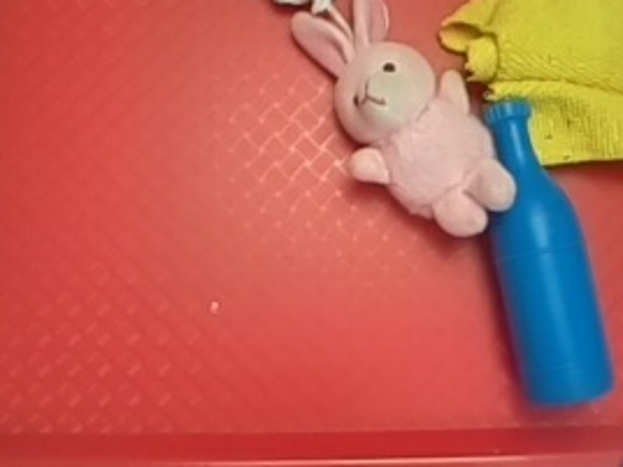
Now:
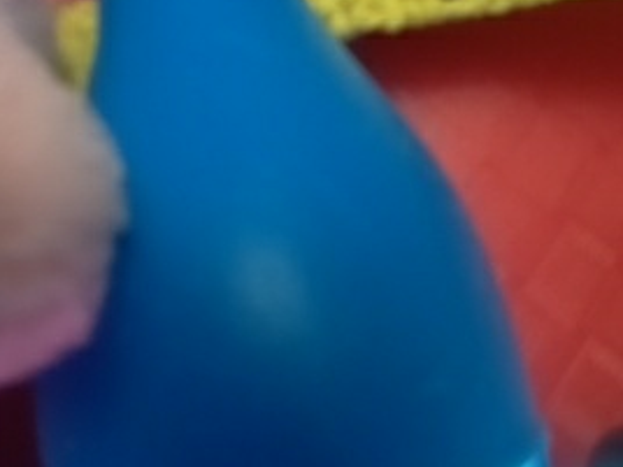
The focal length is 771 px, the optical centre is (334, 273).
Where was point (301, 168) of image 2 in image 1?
[536, 189]
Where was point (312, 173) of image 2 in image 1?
[537, 190]
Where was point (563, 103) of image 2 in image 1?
[594, 181]
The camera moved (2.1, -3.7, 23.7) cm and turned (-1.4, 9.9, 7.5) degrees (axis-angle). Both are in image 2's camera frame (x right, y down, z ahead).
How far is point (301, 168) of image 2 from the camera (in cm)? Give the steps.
In image 1: (536, 189)
Lens distortion: small
With the camera's turn undone = (536, 189) rotated by (1.4, -9.9, -7.5) degrees = (386, 156)
Shift in x = 386 − 301 = 85 px
Pixels from centre = 386 − 334 = 52 px
Depth = (focal length × move right − pixels from centre × move ahead) / shift = (771 × 2.1 − 52 × 23.7) / 85 = (1619.1 − 1232.4) / 85 = 386.7 / 85 = 4.5 cm
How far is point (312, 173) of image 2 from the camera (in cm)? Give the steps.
In image 1: (537, 190)
Lens distortion: small
With the camera's turn undone = (537, 190) rotated by (1.4, -9.9, -7.5) degrees = (387, 157)
Shift in x = 387 − 312 = 75 px
Pixels from centre = 387 − 334 = 53 px
Depth = (focal length × move right − pixels from centre × move ahead) / shift = (771 × 2.1 − 53 × 23.7) / 75 = (1619.1 − 1256.1) / 75 = 363 / 75 = 4.8 cm
